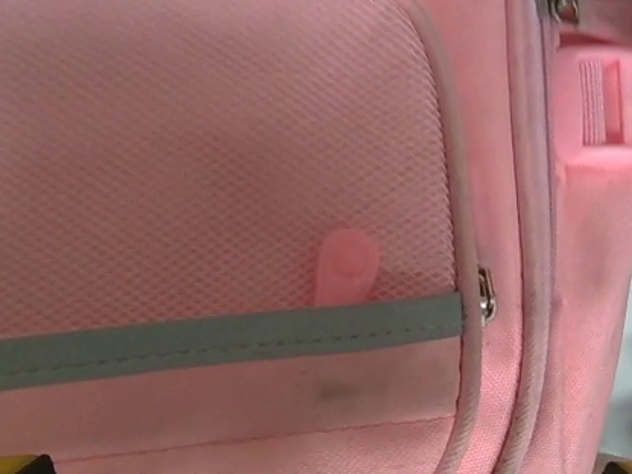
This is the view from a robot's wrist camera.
<question>Point (91,374) or point (588,441): which one is farther away from the camera?</question>
<answer>point (588,441)</answer>
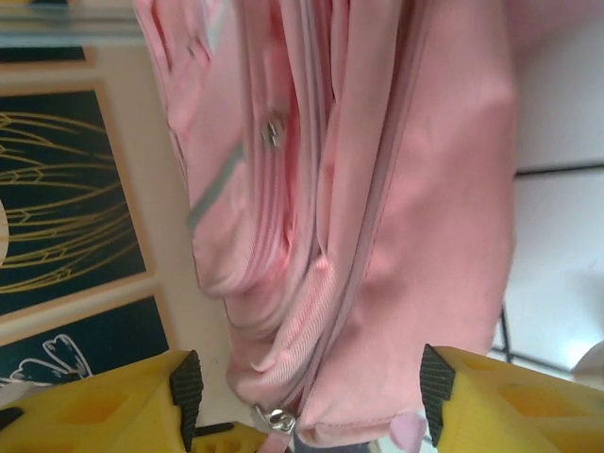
<question>Point (414,238) or point (50,95): which one is farther away from the camera?</question>
<answer>point (50,95)</answer>
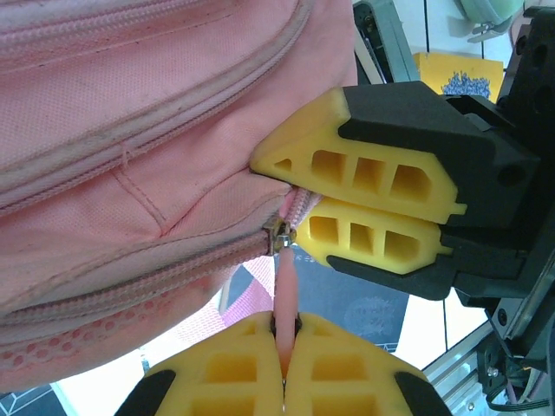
<question>Point (205,332) or point (173,311): which one is farther away from the camera?</question>
<answer>point (205,332)</answer>
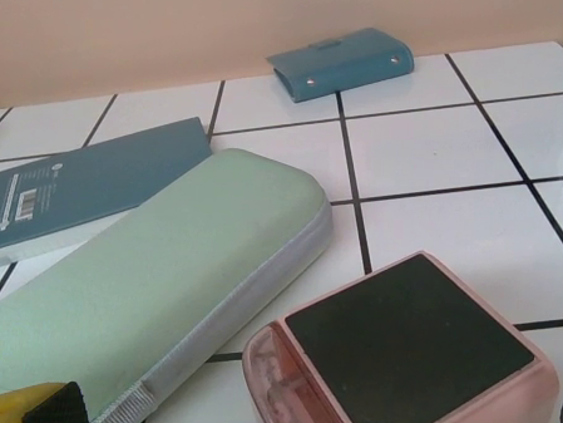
<question>Point (252,93) or point (107,256): which one is farther away from the camera?</question>
<answer>point (252,93)</answer>
